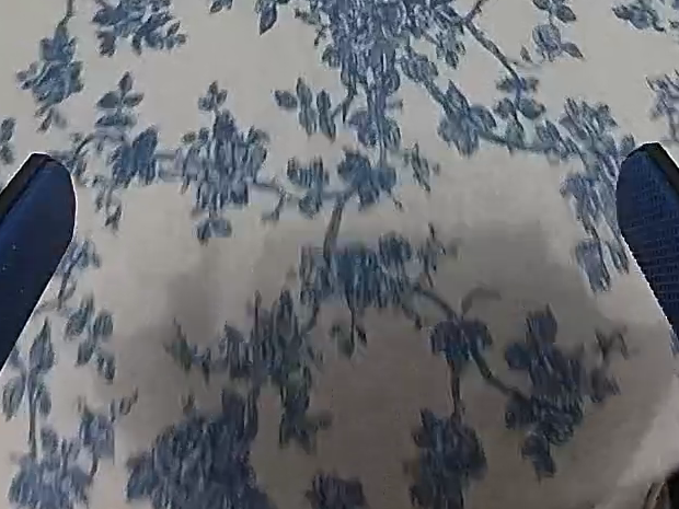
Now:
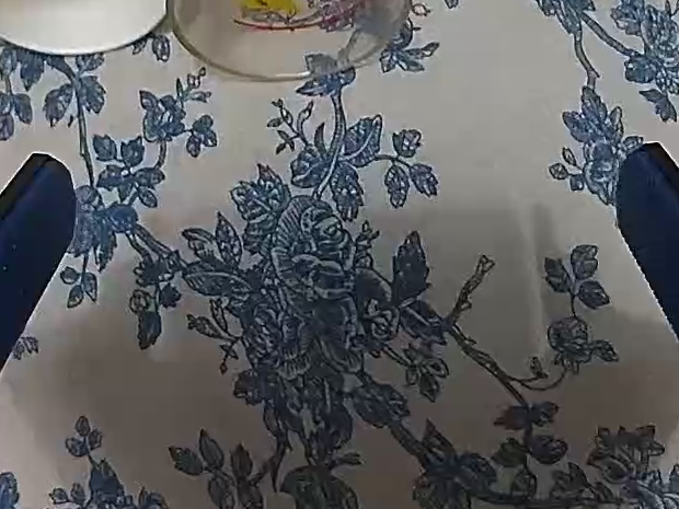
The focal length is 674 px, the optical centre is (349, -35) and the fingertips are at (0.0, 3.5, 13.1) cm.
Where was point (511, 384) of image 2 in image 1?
[507, 63]
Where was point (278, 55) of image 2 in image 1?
out of view
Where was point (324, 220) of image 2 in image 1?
out of view
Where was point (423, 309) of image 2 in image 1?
[450, 11]
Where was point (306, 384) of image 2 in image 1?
[370, 55]
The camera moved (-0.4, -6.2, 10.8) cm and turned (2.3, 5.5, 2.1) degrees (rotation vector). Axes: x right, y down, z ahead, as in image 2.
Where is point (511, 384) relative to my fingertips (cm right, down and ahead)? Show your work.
In image 1: (507, 63)
Lens distortion: too large to triangulate
Estimated depth ≈ 14.4 cm
Right of the camera ≈ 4.1 cm
Down from the camera ≈ 10.7 cm
Offset = (right, down, depth) − fingertips = (4.1, 10.7, 14.4) − (0.0, 3.5, 13.1) = (4.1, 7.2, 1.3) cm
Would closing now pinch that exact spot? no
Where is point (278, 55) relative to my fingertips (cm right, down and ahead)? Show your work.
In image 1: out of view, so can't triangulate
Estimated depth ≈ 20.8 cm
Right of the camera = (x − centre x) × depth / focal length = (278 − 349) × 20.8 / 674 = -2.2 cm
Down from the camera = (y − centre y) × depth / focal length = (55 − (-35)) × 20.8 / 674 = 2.8 cm
Offset = (right, down, depth) − fingertips = (-2.2, 2.8, 20.8) − (0.0, 3.5, 13.1) = (-2.2, -0.7, 7.7) cm
Would closing now pinch that exact spot? no
